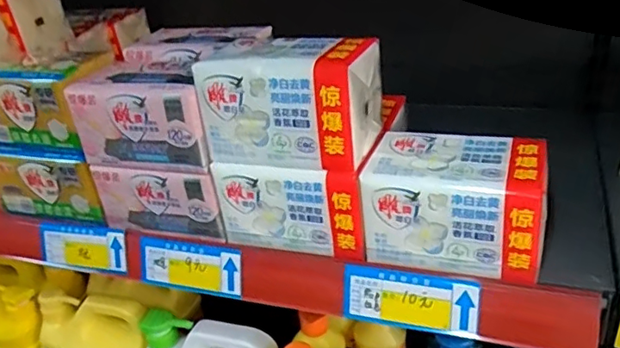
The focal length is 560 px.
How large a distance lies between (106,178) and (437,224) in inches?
9.76

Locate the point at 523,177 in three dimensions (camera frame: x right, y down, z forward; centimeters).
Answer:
(12.4, 0.2, 32.6)

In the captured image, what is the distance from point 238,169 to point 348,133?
0.09 m

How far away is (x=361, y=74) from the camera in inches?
13.66

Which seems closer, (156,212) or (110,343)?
(156,212)

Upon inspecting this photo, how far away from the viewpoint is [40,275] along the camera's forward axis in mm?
717

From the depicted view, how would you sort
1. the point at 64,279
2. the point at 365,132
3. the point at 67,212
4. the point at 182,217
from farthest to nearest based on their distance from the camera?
the point at 64,279 > the point at 67,212 > the point at 182,217 > the point at 365,132

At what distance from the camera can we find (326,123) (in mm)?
341

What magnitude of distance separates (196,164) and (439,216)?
16.7 cm

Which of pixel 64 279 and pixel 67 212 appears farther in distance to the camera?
pixel 64 279

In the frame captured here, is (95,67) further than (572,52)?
No

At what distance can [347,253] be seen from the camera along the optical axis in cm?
37.9

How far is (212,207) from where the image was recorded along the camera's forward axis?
404 millimetres

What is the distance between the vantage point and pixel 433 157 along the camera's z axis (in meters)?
0.36

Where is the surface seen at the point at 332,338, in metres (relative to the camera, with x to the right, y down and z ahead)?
(0.022, 0.160, 0.546)

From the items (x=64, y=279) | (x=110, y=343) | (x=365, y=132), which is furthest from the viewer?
(x=64, y=279)

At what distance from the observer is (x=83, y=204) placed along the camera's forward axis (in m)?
0.45

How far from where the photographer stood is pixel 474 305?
0.35 meters

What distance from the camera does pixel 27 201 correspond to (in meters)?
0.47

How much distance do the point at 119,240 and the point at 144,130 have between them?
10.9cm

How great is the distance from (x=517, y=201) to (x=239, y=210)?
7.28 inches

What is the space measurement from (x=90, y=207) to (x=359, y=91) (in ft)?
0.79

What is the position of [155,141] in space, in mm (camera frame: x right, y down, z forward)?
(-107, -22, 389)
